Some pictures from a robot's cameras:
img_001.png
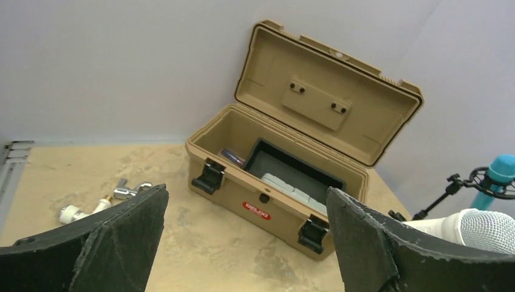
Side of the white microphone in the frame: right.
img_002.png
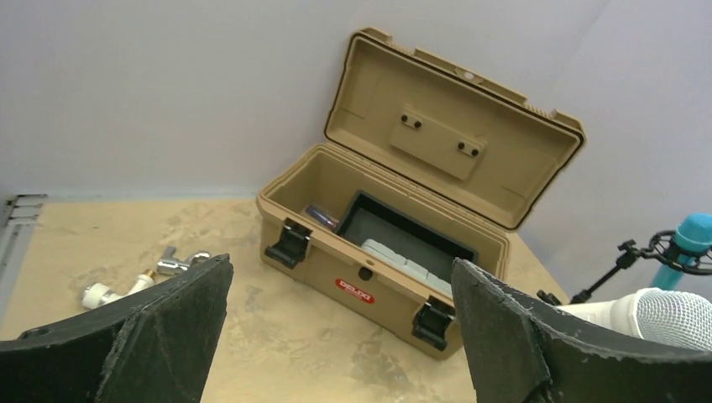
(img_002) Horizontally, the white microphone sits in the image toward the right.
